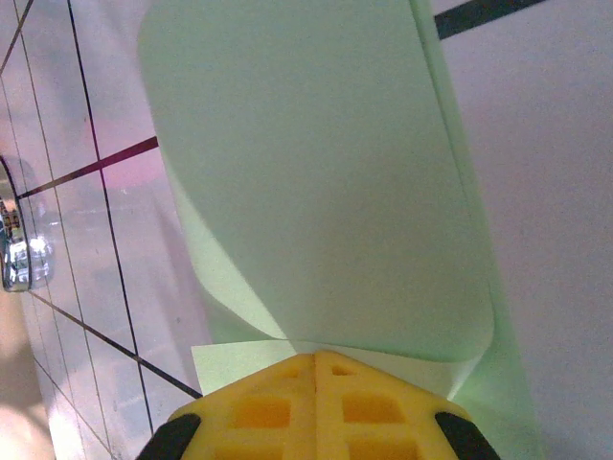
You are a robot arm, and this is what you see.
What depth does the camera see the spot at pixel x=414, y=84 at? (in inches) -> 2.6
Say how far the spot at pixel x=46, y=419 is from the spot at pixel x=205, y=328. (in inches) -> 23.3
Tell me the distance between the camera and the spot at pixel x=433, y=130. (in inches) -> 2.5
Are the camera and the spot at pixel x=30, y=112 separated by more than 5 inches? Write 1 for yes and 0 for no. -> 1
